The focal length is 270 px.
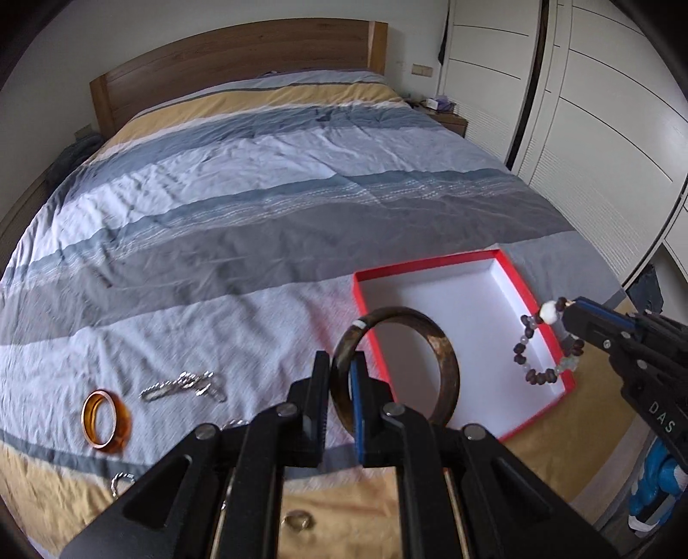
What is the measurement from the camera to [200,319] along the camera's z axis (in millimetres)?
265

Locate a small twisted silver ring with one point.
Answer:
[121, 482]

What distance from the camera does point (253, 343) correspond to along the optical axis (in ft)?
0.843

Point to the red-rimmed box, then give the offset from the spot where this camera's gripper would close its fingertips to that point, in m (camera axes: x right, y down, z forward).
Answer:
(456,259), offset (0.139, -0.071, 0.164)

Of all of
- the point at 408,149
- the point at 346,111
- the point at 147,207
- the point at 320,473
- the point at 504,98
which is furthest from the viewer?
the point at 504,98

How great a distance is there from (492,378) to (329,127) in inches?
29.86

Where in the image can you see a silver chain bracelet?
(183, 386)

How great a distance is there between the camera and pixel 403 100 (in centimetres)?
105.6

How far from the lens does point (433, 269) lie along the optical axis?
295 mm

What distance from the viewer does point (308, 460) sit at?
0.062 meters

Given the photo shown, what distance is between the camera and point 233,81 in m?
1.033

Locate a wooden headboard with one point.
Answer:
(232, 56)

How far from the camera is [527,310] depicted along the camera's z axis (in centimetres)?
26.4

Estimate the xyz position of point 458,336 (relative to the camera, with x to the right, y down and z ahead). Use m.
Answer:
(0.130, 0.052, 0.267)

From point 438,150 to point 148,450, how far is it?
0.849 m

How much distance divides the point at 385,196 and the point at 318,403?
41.7 cm

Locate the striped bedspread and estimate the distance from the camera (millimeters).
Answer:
(258,207), 412 millimeters

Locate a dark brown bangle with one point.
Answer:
[396, 370]

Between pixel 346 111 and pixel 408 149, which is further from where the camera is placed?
pixel 346 111

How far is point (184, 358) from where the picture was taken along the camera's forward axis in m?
0.238

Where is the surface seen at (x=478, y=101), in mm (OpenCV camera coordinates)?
(860, -1173, 1170)

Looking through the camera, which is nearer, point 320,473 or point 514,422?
point 320,473

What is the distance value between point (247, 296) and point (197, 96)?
121.4 centimetres
